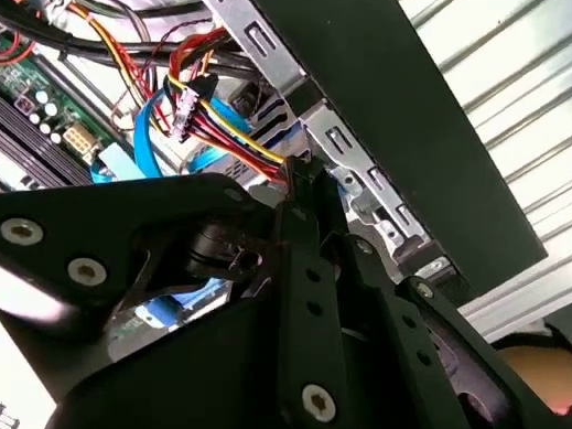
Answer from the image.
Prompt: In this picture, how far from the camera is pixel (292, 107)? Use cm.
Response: 16.0

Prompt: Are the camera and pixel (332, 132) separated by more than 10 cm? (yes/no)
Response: yes

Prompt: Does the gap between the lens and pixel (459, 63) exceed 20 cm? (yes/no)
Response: yes

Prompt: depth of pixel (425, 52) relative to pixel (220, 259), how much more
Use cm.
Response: 3.5

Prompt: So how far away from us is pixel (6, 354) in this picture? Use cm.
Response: 6.6

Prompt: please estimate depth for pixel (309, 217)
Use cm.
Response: 12.3

